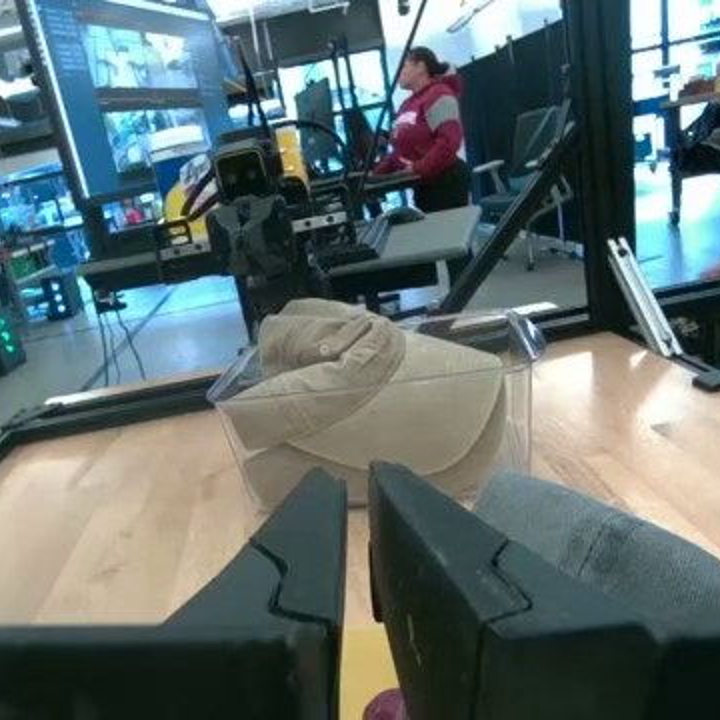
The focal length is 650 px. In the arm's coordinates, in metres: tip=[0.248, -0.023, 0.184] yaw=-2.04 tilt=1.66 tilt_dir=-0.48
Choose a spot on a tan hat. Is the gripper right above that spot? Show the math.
Tan hat: at (357, 381)
Spot straight below the gripper: below the image
Offset right in the image ≈ 0.020 m
Offset up in the image ≈ 0.354 m
Image right, in the arm's axes = (cos(yaw), sin(yaw)) = (cos(-2.04), sin(-2.04)) = (-0.452, -0.892)
Image up, in the arm's axes = (-sin(yaw), cos(yaw)) = (0.892, -0.452)
Move = offset right × image right + offset up × image up = 0.020 × (-0.452, -0.892) + 0.354 × (0.892, -0.452) = (0.307, -0.178) m
Goal = tip + move = (0.248, -0.023) + (0.307, -0.178) = (0.555, -0.201) m
Distance to move = √(0.307² + (-0.178)²) = 0.355 m
Lined up (within 0.02 m)? 0.355 ≥ 0.02, so no
